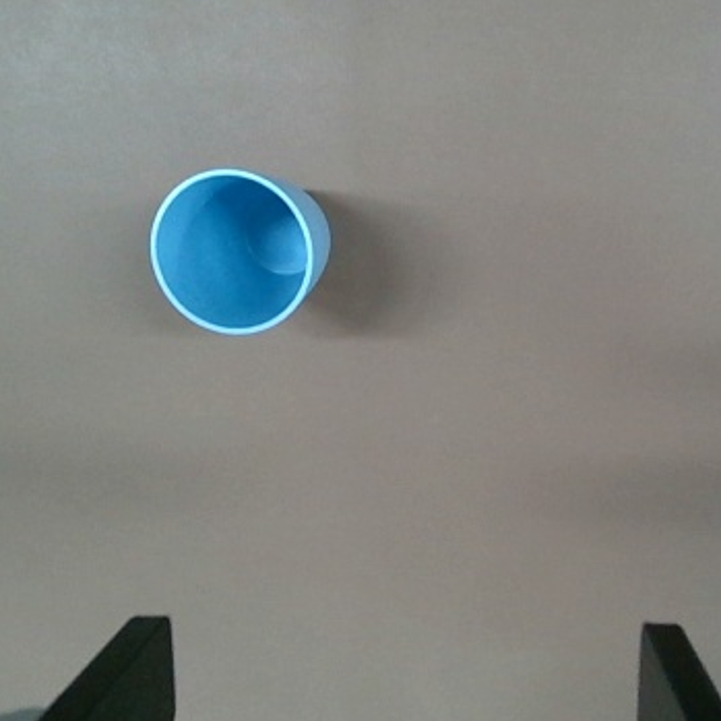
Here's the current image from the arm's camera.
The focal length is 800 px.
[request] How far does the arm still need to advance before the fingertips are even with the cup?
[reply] 12.6 inches.
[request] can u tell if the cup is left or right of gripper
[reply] Left.
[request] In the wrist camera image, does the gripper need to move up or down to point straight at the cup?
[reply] Up.
